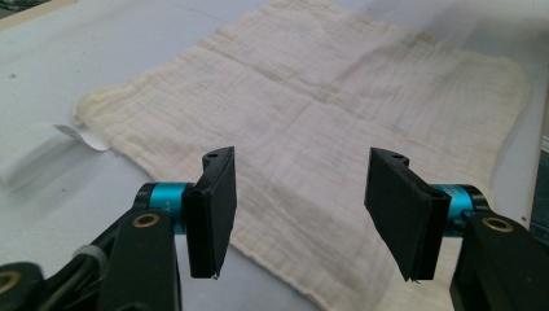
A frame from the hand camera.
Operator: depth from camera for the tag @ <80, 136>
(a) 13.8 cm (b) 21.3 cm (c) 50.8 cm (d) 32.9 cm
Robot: b
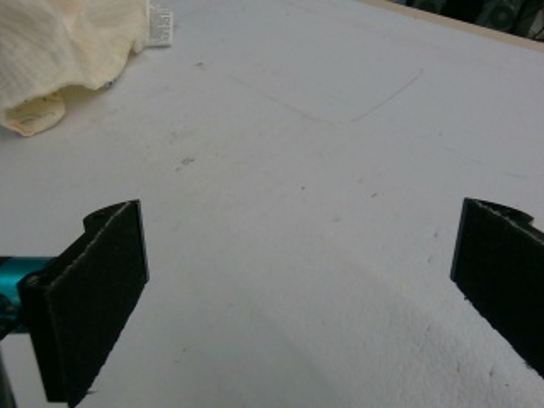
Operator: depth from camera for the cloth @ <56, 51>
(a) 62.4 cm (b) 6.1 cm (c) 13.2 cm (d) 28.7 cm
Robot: d
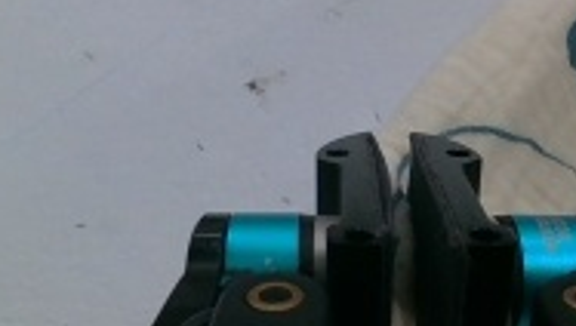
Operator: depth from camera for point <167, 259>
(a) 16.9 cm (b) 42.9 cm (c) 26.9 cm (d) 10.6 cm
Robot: a
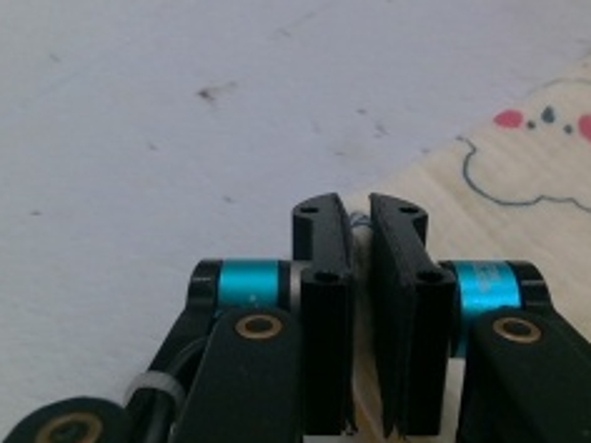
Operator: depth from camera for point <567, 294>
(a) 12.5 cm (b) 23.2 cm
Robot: a
